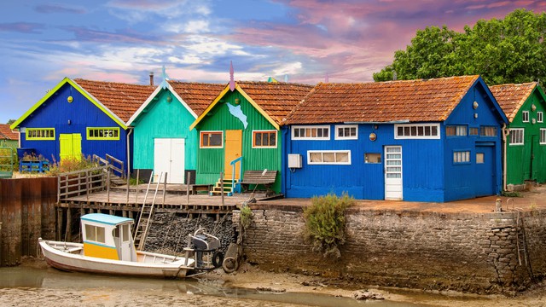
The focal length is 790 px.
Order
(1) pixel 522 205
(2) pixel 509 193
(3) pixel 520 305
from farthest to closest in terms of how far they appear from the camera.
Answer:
(2) pixel 509 193 > (1) pixel 522 205 > (3) pixel 520 305

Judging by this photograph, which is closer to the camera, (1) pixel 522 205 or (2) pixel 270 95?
(1) pixel 522 205

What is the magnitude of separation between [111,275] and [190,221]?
330 centimetres

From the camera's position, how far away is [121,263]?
85.7 ft

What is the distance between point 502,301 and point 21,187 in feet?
59.0

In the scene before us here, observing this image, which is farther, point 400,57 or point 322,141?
point 400,57

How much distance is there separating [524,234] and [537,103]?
1300 centimetres

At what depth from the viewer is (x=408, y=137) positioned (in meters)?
27.2

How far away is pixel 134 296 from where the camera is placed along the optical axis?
23844mm

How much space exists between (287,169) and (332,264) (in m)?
5.96

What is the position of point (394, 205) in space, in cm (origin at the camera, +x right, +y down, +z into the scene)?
(397, 171, 2566)

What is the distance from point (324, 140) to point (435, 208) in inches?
232

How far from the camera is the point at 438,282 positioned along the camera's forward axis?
76.2ft

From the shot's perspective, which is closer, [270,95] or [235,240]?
[235,240]

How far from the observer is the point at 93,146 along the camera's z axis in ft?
126

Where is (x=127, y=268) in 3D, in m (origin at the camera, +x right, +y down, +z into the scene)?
(-4.82, 3.80, 26.06)

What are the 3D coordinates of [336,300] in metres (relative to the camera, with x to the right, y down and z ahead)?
(1.85, 4.27, 22.83)

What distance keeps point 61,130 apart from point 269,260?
1755cm

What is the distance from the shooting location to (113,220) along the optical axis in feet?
87.9

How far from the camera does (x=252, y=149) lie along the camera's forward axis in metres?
31.0

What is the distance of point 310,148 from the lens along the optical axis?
29.3 metres

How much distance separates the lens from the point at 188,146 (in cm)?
3459

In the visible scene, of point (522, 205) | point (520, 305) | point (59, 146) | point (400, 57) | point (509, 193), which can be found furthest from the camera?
point (400, 57)
